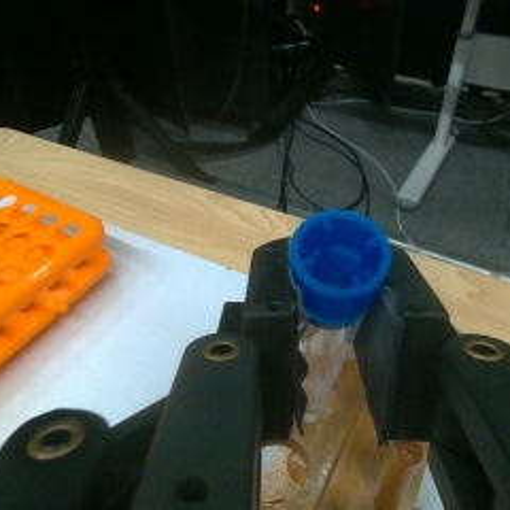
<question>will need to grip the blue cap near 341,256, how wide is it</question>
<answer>1.8 cm</answer>
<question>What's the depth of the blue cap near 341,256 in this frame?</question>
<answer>9.3 cm</answer>
